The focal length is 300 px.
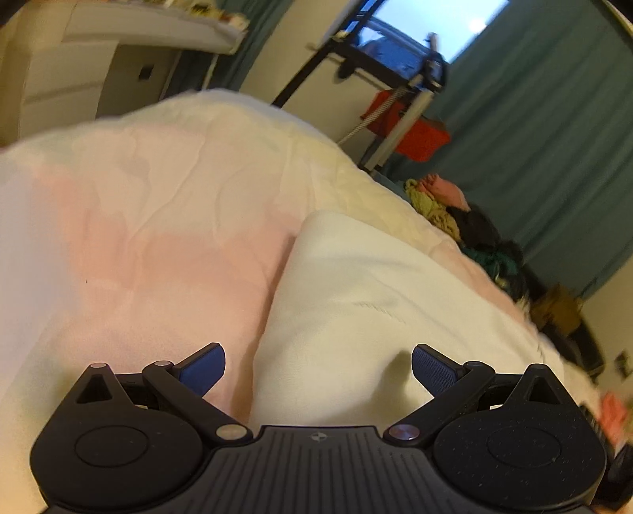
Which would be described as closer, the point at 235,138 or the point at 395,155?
the point at 235,138

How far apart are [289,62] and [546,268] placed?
2.12 metres

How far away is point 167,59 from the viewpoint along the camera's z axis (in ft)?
4.27

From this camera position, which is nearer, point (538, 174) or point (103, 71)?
point (103, 71)

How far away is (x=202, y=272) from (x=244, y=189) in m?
0.15

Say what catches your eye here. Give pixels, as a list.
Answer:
- cream white garment (356, 300)
- red bag (411, 130)
- white dresser (79, 75)

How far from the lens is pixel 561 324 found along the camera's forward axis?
134.6cm

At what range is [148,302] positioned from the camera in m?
0.20

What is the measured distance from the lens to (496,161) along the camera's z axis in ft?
4.56

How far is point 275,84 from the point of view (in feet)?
5.07

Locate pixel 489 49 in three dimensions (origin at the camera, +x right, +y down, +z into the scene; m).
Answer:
(0.905, -1.217, 1.031)

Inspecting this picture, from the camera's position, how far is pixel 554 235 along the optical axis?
1.43 meters

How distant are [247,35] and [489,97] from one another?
144.1 centimetres

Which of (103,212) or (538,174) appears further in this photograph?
(538,174)

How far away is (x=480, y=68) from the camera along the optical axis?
112.1 centimetres

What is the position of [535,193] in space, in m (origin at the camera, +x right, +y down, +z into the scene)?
(1.300, -0.501, 1.386)

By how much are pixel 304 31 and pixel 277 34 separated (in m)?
0.17

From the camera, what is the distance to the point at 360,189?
55.7cm
